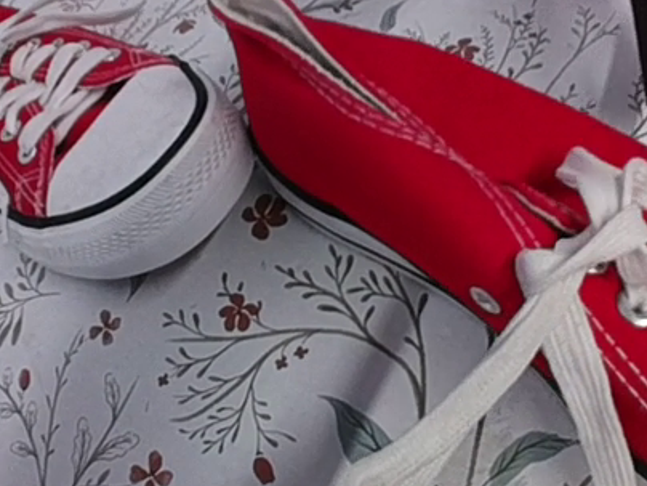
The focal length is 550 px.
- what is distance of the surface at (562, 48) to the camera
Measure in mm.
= 198
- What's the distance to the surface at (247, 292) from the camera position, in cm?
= 17.3
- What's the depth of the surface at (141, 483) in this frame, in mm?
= 148
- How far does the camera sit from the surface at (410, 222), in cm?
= 12.0
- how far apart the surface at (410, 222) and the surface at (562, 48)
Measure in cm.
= 13.3
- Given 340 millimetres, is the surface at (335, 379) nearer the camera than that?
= yes
